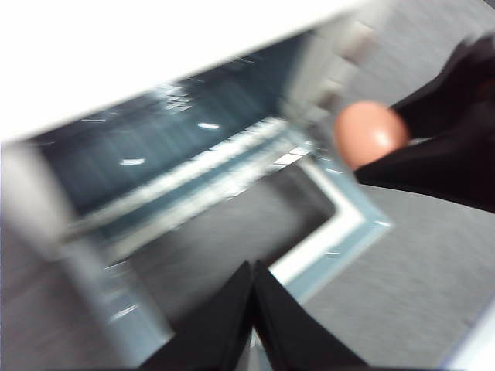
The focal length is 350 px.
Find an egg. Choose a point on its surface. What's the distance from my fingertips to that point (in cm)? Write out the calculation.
Where the fingertips would meet: pixel (256, 270), depth ≈ 12.3 cm
Egg: pixel (370, 131), depth ≈ 18.3 cm
Ahead = object depth - fingertip depth = 18.3 - 12.3 = 6.0 cm
Right of the fingertips ≈ 6.0 cm
Down from the fingertips ≈ -5.8 cm
Distance = √(ahead² + right² + down²) = √(6.0² + 6.0² + (-5.8)²) = 10.3 cm
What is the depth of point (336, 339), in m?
0.071
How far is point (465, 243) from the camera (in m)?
0.448
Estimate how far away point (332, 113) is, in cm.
50.6
